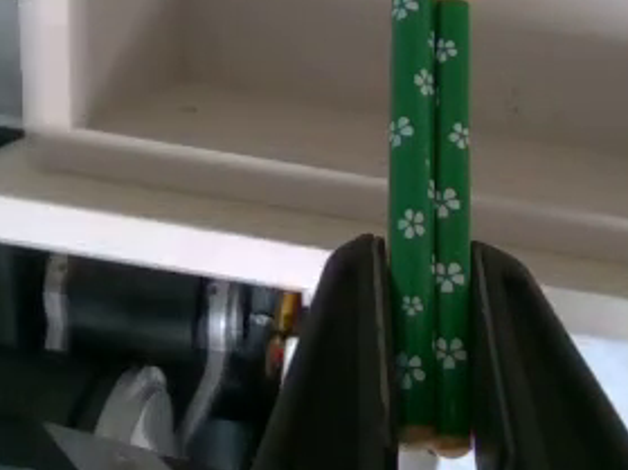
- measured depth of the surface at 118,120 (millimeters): 336
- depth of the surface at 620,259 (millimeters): 282
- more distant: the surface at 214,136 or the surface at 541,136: surface at 541,136
